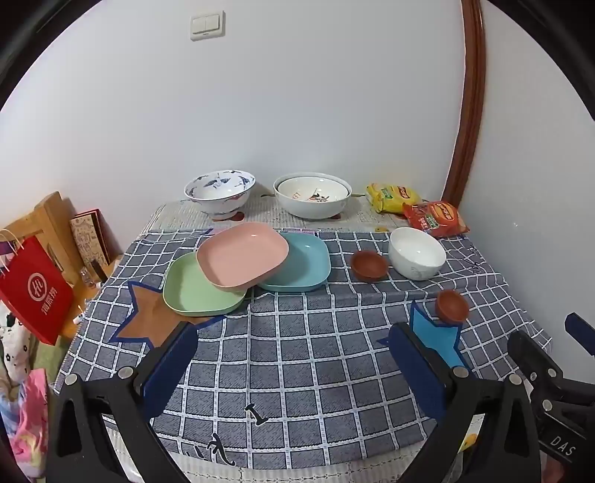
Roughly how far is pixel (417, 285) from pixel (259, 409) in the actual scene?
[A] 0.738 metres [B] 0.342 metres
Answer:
B
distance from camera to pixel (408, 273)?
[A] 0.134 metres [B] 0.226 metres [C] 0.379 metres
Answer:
C
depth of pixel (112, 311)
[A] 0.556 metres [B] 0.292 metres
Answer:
B
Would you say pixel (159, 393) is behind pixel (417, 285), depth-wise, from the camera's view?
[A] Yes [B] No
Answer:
B
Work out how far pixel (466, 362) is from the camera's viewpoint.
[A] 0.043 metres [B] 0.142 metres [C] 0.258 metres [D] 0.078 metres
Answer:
C
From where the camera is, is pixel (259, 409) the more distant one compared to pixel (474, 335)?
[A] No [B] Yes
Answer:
A
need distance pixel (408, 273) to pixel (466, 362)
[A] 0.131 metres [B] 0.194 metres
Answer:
B
